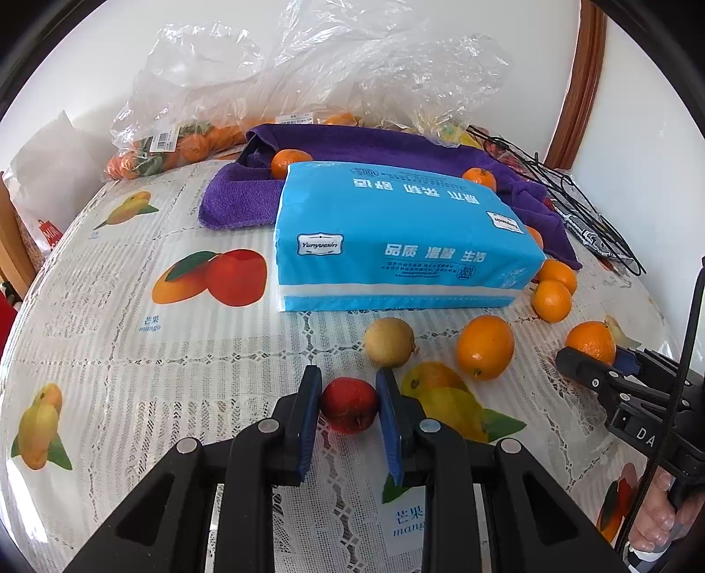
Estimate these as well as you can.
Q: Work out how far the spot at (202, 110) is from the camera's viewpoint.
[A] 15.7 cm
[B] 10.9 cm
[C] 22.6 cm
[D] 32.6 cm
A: [C]
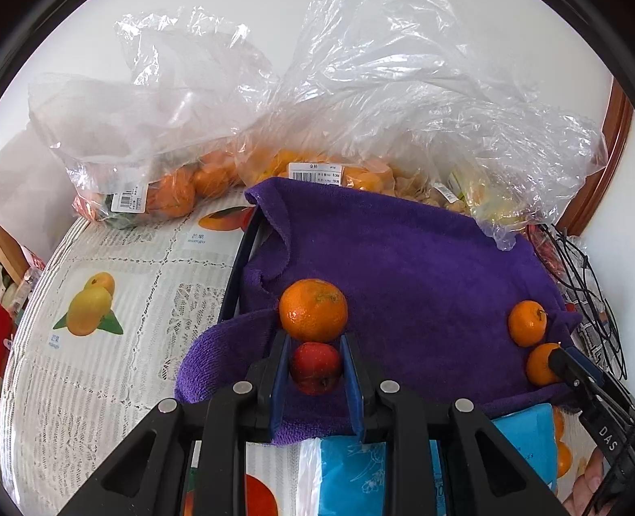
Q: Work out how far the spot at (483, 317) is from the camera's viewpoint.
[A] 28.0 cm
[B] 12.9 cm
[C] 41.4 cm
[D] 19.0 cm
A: [D]
